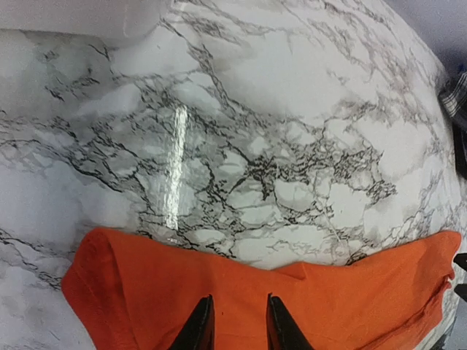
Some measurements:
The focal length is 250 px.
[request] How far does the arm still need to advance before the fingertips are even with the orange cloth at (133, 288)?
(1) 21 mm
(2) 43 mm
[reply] 1
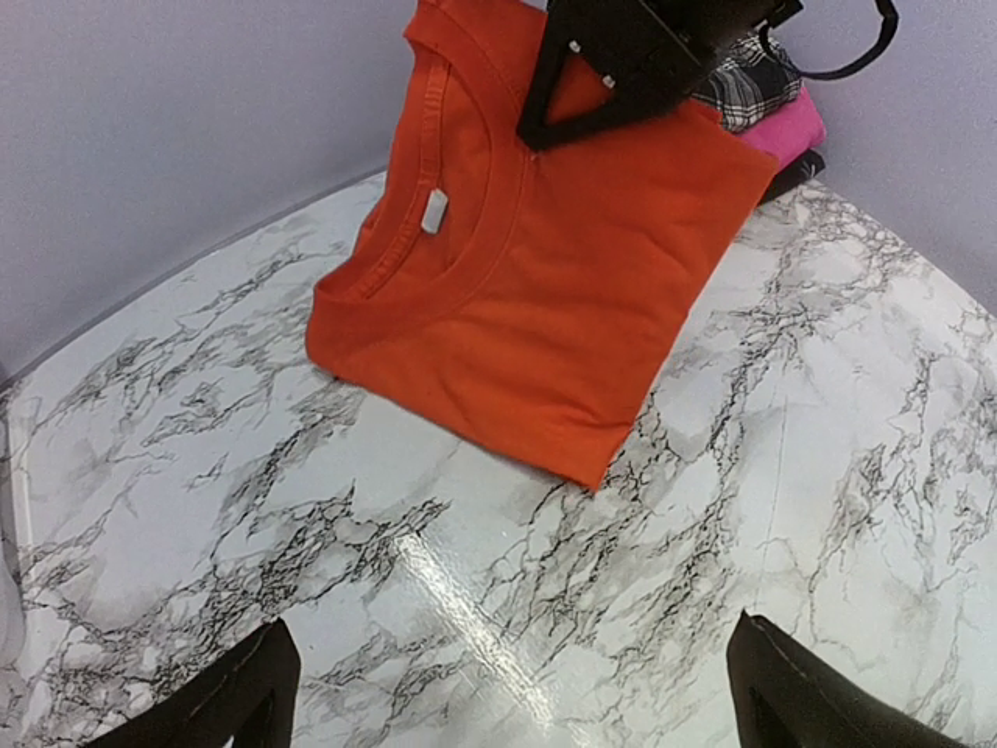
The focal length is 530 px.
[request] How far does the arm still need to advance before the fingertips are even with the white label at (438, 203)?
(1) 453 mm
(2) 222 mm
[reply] 2
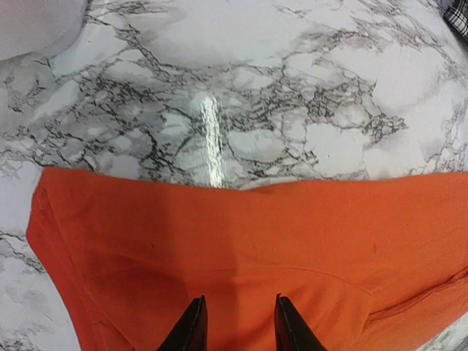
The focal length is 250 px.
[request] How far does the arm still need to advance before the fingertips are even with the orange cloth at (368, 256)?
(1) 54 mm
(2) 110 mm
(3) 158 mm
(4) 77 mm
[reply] 4
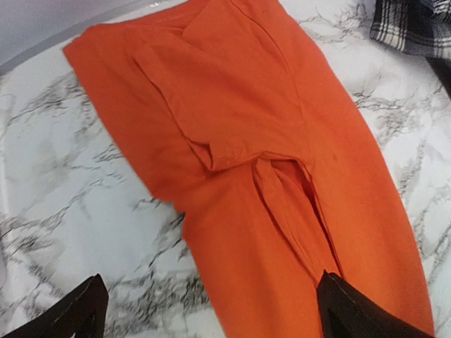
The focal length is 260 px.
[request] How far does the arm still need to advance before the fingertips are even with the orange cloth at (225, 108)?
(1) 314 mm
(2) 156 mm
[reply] 2
